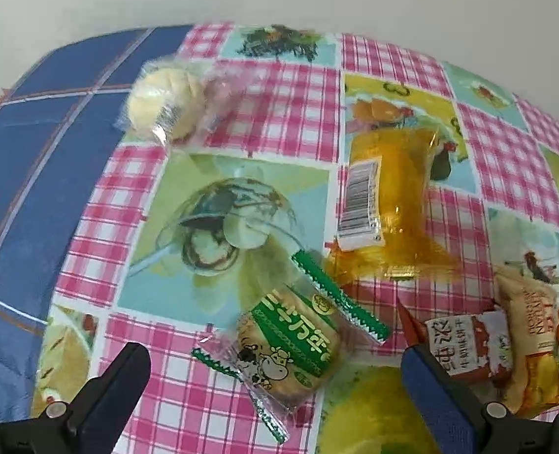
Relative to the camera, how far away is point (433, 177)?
206mm

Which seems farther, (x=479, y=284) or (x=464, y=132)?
(x=464, y=132)

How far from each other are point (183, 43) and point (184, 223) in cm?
23.2

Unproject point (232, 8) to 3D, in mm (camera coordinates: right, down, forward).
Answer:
(-54, -268, 293)

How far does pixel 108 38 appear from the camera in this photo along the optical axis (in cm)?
31.7

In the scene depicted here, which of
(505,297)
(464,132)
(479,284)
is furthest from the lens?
(464,132)

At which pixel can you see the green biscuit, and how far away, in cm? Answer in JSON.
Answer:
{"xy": [290, 345], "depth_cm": 12.7}

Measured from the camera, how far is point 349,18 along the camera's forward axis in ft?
0.934

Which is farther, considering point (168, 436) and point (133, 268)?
point (133, 268)

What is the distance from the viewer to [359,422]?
0.423ft

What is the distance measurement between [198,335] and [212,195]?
8.7cm

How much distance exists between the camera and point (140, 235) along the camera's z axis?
0.570 feet

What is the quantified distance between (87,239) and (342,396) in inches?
7.15

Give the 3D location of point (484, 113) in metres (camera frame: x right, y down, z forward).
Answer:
(0.217, -0.128, 0.253)

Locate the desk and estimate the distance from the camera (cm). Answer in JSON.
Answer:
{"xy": [202, 439], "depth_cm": 12.1}

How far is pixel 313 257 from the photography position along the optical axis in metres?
0.172

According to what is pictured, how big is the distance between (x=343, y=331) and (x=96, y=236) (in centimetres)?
16.1

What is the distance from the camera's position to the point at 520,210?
0.657 ft

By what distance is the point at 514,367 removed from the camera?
12.2 centimetres
